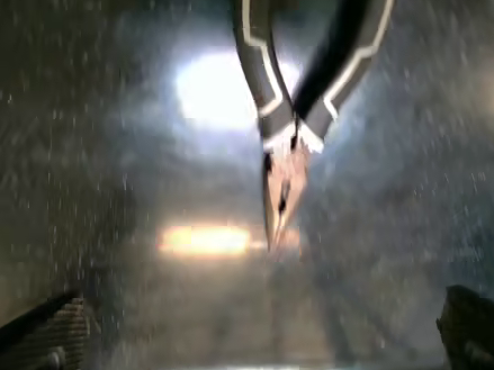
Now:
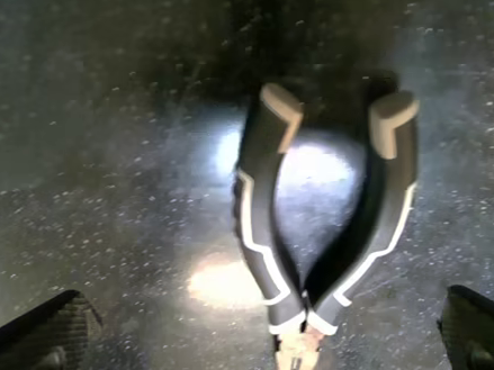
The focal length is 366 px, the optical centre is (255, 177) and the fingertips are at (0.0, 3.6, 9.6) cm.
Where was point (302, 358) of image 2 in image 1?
[291, 183]
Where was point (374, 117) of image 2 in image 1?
out of view
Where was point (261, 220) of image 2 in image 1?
[259, 13]
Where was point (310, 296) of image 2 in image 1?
[299, 114]
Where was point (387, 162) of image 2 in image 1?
out of view
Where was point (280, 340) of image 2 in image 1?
[272, 160]
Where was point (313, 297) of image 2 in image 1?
[302, 112]
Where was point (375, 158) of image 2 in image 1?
out of view
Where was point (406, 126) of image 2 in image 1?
out of view
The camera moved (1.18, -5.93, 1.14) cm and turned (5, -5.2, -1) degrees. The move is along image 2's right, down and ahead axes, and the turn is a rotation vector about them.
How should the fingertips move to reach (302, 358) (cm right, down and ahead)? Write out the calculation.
Same point in image 1: (291, 183)
Lens distortion: small
Without the rotation = (291, 183) rotated by (-5, 5.2, 1) degrees = (325, 216)
Parallax in y = 216 − 358 = -142 px
Pixels from centre = 216 − 177 = 39 px
Depth = (focal length × move down − pixels from centre × move ahead) ÷ parallax = (366 × (-5.93) − 39 × 1.14) ÷ (-142) = (-2170.38 − 44.46) ÷ (-142) = -2214.84 ÷ (-142) = 15.6 cm
Right of the camera = (x − centre x) × depth ÷ focal length = (302 − 255) × 15.6 ÷ 366 = 2.0 cm
Down from the camera = (y − centre y) × depth ÷ focal length = (358 − 177) × 15.6 ÷ 366 = 7.7 cm
From the fingertips = (right, down, depth) − fingertips = (2.0, 7.7, 15.6) − (0.0, 3.6, 9.6) = (2.0, 4.1, 6.0) cm
Would closing now pinch that exact spot? no
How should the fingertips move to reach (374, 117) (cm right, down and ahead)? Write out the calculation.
Same point in image 1: out of view, so can't triangulate
Depth by eye ≈ 10.6 cm
Right of the camera = (x − centre x) × depth ÷ focal length = (374 − 255) × 10.6 ÷ 366 = 3.4 cm
Down from the camera = (y − centre y) × depth ÷ focal length = (117 − 177) × 10.6 ÷ 366 = -1.7 cm
From the fingertips = (right, down, depth) − fingertips = (3.4, -1.7, 10.6) − (0.0, 3.6, 9.6) = (3.4, -5.3, 1.0) cm
Would closing now pinch that exact spot? no
